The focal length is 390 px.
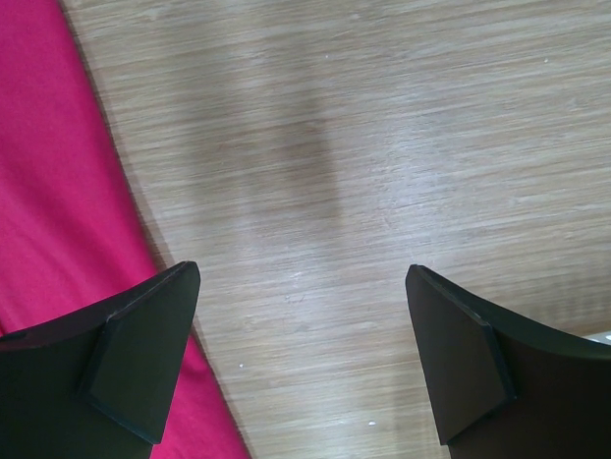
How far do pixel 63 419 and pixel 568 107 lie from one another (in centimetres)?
25.5

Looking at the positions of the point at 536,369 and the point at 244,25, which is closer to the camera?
the point at 536,369

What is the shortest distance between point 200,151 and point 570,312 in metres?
0.251

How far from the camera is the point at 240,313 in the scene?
0.804 feet

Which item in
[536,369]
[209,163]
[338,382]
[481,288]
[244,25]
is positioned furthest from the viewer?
[338,382]

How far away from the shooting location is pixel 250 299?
242mm

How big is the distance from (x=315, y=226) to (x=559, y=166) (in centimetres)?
14.4

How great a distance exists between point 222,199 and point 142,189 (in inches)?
1.81

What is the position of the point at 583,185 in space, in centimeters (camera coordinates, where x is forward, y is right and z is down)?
(22.1, 16.2, -2.6)

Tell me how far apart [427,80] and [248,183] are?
0.113m

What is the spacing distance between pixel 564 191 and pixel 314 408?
21.1cm

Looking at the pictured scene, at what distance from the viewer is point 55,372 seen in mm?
67

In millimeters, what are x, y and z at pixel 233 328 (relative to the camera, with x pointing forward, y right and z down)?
(248, -47, 64)

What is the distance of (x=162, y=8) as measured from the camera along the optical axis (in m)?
0.193

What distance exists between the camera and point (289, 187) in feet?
0.725

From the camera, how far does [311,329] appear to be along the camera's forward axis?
24.9cm

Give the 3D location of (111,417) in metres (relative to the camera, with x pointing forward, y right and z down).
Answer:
(0.086, -0.044, 0.042)

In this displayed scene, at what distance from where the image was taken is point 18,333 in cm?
7.9

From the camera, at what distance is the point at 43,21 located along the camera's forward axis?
19.2 cm

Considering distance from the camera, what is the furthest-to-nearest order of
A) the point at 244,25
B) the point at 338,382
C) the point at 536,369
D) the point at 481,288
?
the point at 338,382 > the point at 481,288 > the point at 244,25 > the point at 536,369

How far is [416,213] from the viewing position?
0.741ft

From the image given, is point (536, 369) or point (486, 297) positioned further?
point (486, 297)
